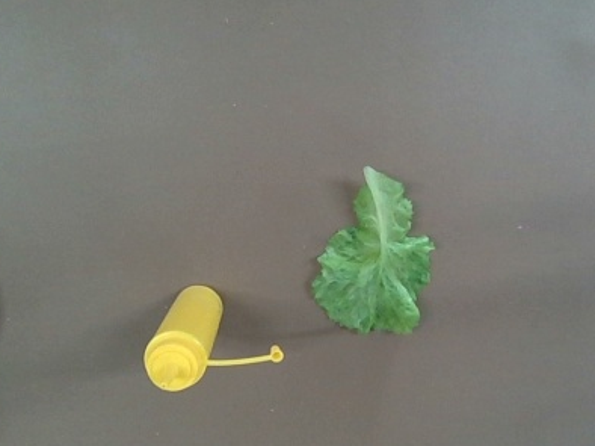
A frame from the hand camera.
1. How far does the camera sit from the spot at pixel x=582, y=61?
55.5 cm.
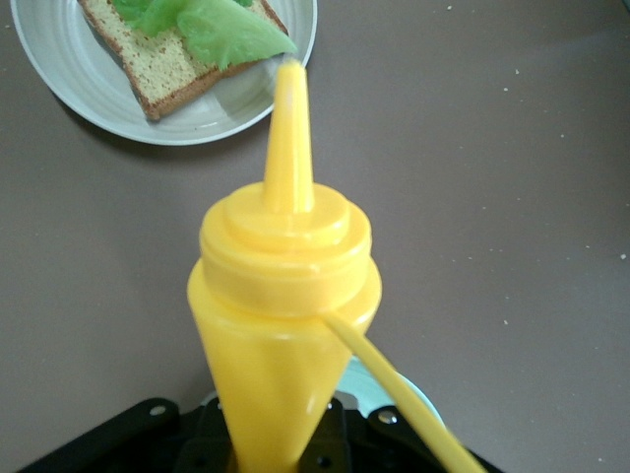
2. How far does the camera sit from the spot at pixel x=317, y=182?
29.8 cm.
